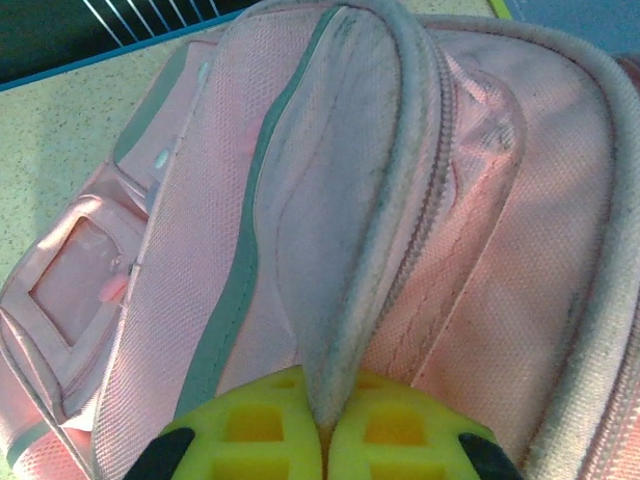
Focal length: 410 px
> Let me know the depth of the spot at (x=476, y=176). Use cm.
approx. 8.6 centimetres
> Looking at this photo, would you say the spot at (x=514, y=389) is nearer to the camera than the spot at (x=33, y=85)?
yes
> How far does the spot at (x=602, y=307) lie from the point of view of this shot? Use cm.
approx. 7.5 centimetres
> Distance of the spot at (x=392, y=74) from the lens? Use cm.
approx. 7.9 centimetres
